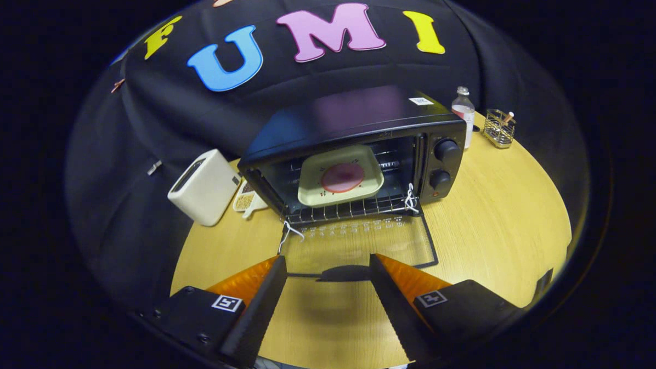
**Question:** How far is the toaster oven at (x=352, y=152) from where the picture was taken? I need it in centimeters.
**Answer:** 36.4 cm

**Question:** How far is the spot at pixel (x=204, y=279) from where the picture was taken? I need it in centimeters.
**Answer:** 32.5 cm

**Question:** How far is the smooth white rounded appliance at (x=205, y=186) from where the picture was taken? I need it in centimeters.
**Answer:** 41.9 cm

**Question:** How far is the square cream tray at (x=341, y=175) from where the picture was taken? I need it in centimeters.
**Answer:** 32.9 cm

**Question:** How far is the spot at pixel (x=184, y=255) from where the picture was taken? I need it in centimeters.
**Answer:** 41.5 cm

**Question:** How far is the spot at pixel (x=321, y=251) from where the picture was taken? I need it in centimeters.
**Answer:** 31.5 cm

